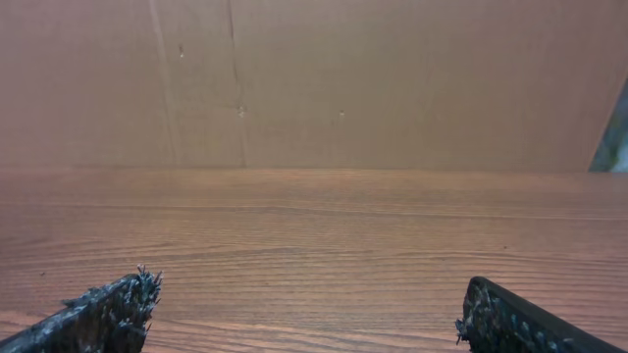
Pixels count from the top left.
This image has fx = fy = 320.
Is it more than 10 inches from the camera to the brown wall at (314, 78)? yes
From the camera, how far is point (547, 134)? 22.7 inches
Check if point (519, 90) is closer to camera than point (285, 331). no
